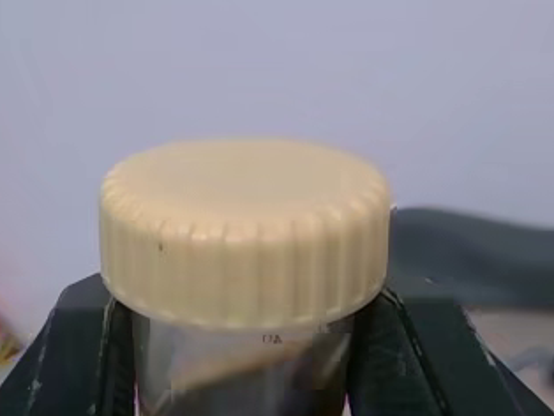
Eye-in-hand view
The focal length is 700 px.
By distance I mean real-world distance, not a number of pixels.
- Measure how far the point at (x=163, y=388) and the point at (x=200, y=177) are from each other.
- About 2.4 cm.
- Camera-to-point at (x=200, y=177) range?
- About 7.9 cm.
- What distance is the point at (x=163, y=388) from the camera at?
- About 7.7 cm.
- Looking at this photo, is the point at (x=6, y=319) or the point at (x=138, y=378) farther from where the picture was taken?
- The point at (x=6, y=319).
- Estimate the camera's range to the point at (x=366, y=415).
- About 8.2 cm.
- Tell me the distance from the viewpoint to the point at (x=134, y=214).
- About 7.0 cm.
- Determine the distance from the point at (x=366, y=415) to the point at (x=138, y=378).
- About 2.7 cm.
